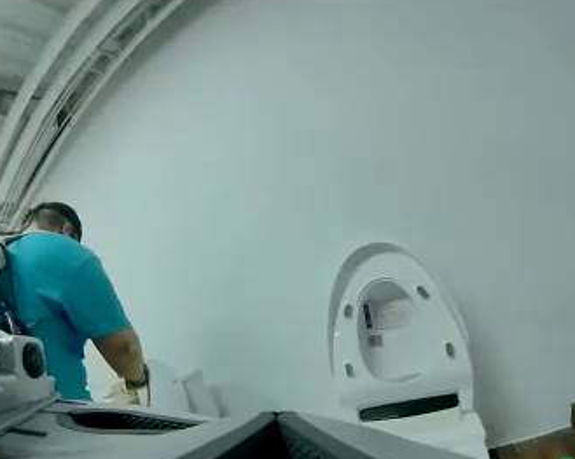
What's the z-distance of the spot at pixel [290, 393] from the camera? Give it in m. 0.999
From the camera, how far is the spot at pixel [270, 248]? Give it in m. 1.081
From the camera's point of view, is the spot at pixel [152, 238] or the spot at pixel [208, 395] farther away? spot at pixel [152, 238]
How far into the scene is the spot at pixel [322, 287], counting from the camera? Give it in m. 0.980
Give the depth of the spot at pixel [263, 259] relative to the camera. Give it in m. 1.090
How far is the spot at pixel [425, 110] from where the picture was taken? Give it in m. 0.887
